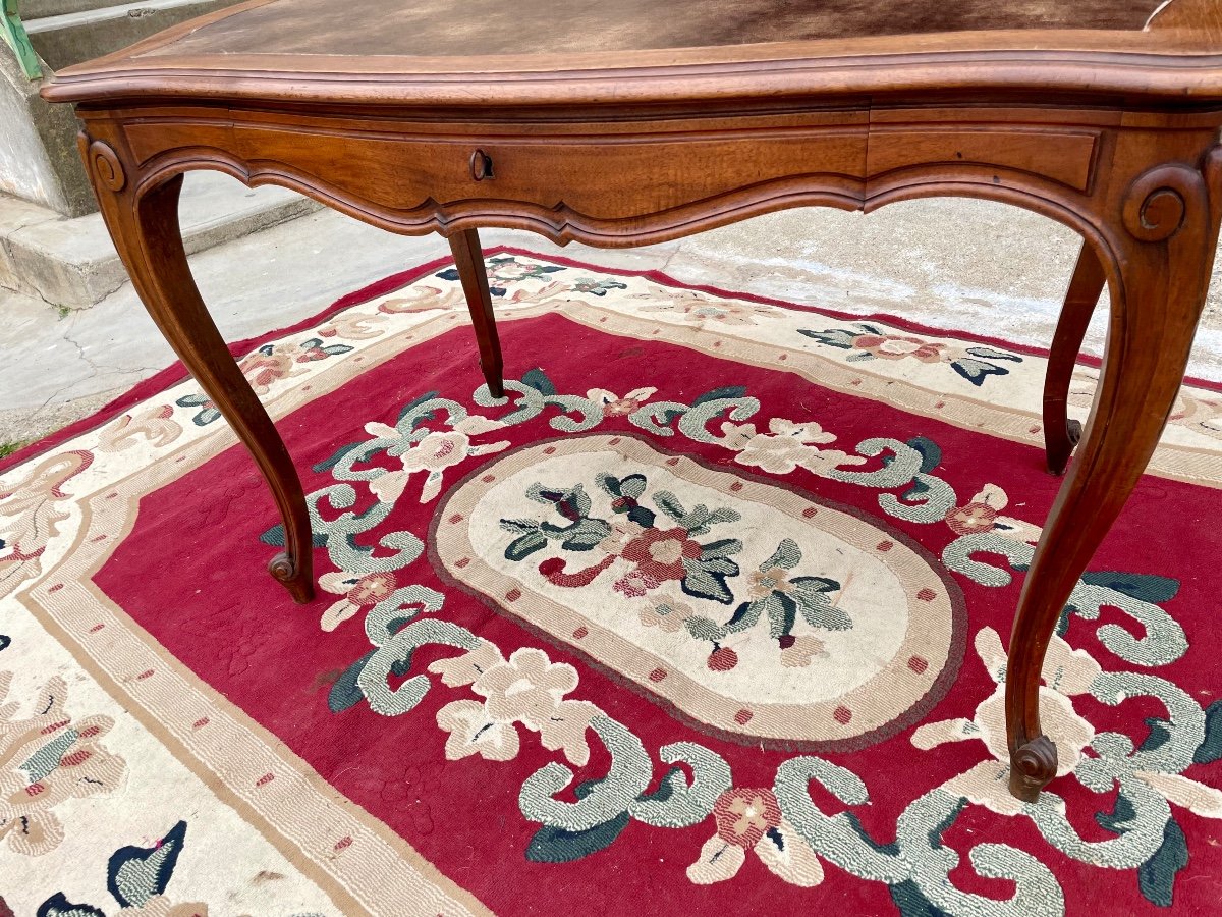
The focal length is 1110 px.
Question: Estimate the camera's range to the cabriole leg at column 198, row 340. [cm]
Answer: 134.4 centimetres

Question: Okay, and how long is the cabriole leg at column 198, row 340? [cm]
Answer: 60.8 centimetres

